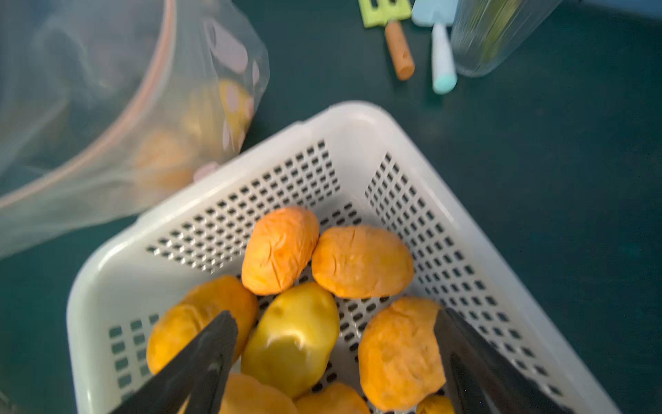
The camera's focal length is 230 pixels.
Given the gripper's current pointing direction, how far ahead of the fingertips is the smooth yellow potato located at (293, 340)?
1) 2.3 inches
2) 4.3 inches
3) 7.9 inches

1)

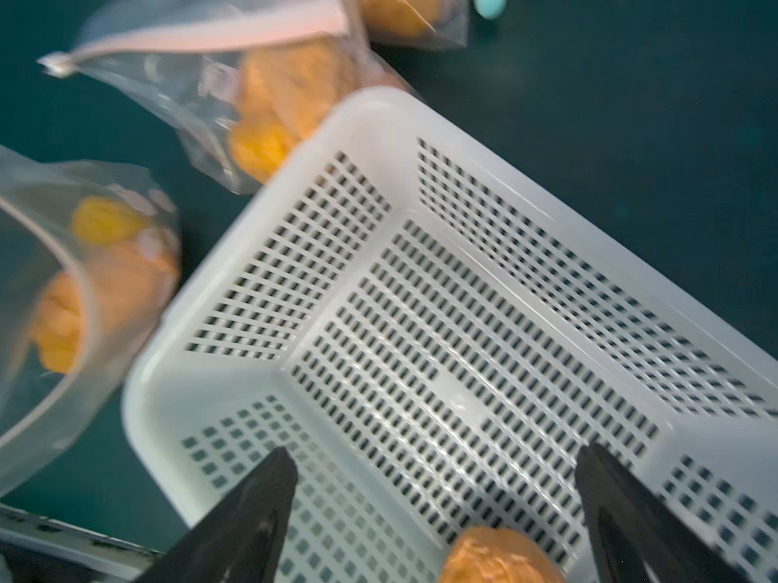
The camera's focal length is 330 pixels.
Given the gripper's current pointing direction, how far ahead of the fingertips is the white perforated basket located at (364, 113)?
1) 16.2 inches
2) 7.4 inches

2)

